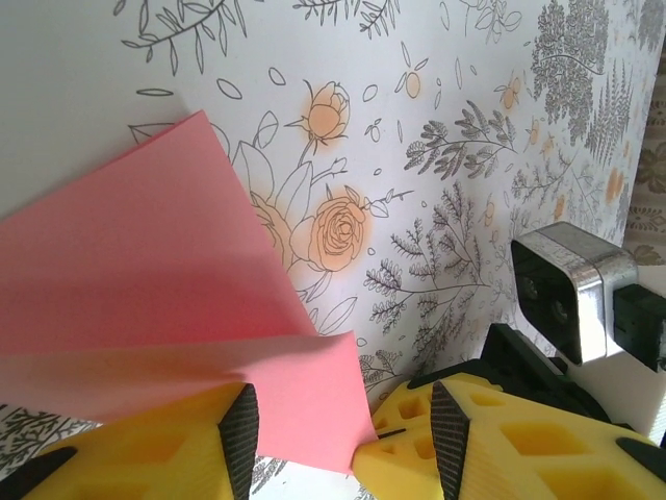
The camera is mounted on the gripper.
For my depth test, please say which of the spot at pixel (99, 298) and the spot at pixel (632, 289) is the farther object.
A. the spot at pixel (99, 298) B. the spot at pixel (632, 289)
B
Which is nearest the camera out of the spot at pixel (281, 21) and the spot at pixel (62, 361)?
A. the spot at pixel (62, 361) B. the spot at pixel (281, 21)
A
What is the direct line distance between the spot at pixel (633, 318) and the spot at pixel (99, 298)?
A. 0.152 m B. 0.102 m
A
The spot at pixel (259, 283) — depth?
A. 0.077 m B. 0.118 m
B
